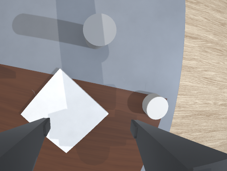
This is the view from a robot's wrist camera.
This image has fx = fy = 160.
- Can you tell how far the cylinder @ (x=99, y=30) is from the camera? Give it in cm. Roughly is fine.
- 15 cm
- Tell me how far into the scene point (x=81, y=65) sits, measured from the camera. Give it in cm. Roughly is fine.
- 24 cm
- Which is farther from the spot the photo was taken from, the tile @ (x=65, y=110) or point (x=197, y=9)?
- point (x=197, y=9)
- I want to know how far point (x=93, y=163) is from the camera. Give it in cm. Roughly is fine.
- 27 cm
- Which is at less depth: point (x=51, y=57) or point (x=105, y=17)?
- point (x=105, y=17)
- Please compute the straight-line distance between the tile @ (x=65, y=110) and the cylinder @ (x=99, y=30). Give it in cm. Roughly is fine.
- 14 cm
